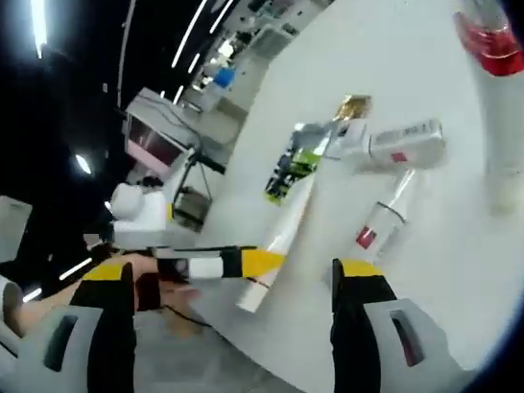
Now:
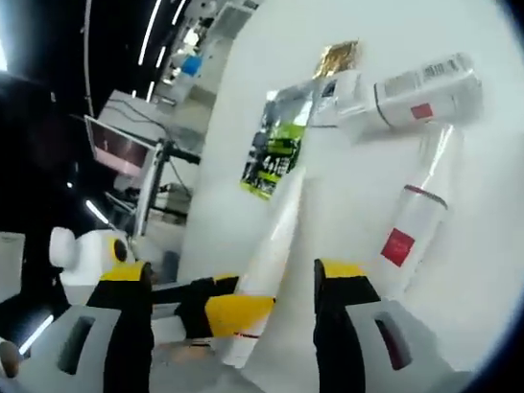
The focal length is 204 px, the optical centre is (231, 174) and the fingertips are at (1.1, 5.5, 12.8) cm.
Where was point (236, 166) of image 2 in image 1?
[260, 179]
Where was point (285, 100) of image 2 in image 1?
[308, 132]
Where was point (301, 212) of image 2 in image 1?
[307, 218]
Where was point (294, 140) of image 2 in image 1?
[311, 165]
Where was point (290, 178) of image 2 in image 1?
[298, 189]
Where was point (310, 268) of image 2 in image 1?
[306, 260]
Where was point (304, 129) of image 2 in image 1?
[320, 158]
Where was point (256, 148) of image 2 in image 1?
[280, 167]
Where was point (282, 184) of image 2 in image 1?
[292, 192]
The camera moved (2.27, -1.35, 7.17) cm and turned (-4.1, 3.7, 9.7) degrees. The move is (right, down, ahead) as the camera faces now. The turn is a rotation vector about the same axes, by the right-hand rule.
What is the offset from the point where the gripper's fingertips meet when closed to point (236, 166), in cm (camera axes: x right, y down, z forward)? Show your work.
Match in image 1: (260, 179)
Lens distortion: small
Corrected for the turn = (260, 179) rotated by (4.1, -3.7, -9.7) degrees = (246, 161)
Disparity in x = 246 − 236 = 10 px
Pixels from centre = 246 − 231 = 15 px
Depth = (focal length × move right − pixels from centre × move ahead) ÷ disparity = (204 × 2.27 − 15 × 7.17) ÷ 10 = (463.08 − 107.55) ÷ 10 = 355.53 ÷ 10 = 35.6 cm
Right of the camera = (x − centre x) × depth ÷ focal length = (236 − 231) × 35.6 ÷ 204 = 0.9 cm
Down from the camera = (y − centre y) × depth ÷ focal length = (166 − 174) × 35.6 ÷ 204 = -1.4 cm
Offset = (right, down, depth) − fingertips = (0.9, -1.4, 35.6) − (1.1, 5.5, 12.8) = (-0.2, -6.9, 22.8) cm
If I closed now, would that point be between the fingertips? no
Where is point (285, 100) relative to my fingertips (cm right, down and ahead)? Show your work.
Match in image 1: (308, 132)
Lens distortion: small
Corrected for the turn = (308, 132) rotated by (4.1, -3.7, -9.7) degrees = (285, 106)
Disparity in y = 106 − 100 = 6 px, too small to triangulate
Depth ≈ 26.1 cm
Right of the camera ≈ 7.5 cm
Down from the camera ≈ -10.3 cm
Offset = (right, down, depth) − fingertips = (7.5, -10.3, 26.1) − (1.1, 5.5, 12.8) = (6.4, -15.8, 13.3) cm
If I closed now, would that point be between the fingertips? no
